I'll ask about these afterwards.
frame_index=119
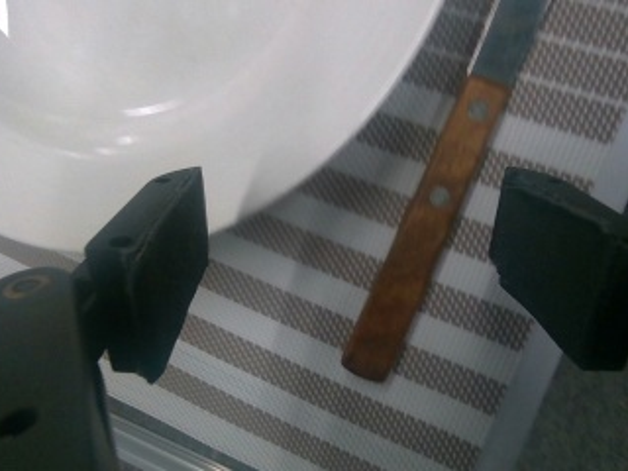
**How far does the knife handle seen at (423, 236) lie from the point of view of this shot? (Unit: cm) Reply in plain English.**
Roughly 12.5 centimeters from the viewpoint.

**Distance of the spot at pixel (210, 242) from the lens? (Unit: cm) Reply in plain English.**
About 15.3 centimeters from the camera.

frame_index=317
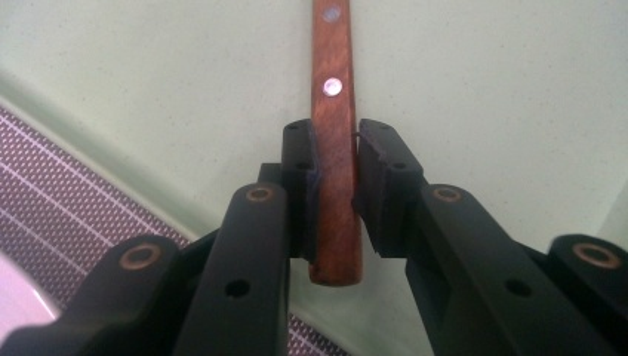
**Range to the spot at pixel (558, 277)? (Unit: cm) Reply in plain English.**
It's roughly 6.1 centimeters from the lens.

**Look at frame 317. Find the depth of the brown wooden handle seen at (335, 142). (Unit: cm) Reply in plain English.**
9.8 centimeters or so.

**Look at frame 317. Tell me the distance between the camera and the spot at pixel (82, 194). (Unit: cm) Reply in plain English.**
Looks like 11.6 centimeters.

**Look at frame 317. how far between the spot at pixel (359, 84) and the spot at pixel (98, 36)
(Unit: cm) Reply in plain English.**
Roughly 9.9 centimeters.

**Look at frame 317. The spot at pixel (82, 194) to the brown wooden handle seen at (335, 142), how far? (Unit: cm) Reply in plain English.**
I'd say 9.4 centimeters.

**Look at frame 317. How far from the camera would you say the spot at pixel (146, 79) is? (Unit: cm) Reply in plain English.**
It's about 11.7 centimeters away.

